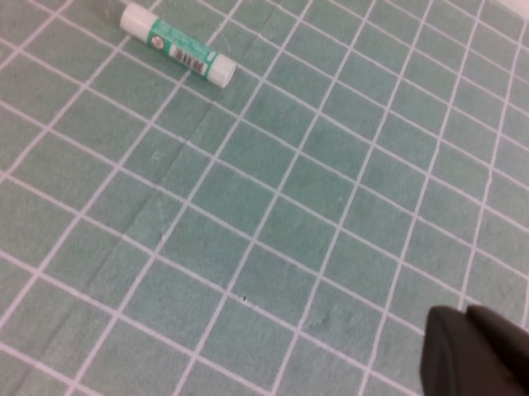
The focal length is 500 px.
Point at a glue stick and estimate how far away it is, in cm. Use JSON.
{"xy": [144, 25], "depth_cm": 32.9}
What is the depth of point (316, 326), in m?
0.297
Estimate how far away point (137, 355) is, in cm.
26.4
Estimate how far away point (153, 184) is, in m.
0.303
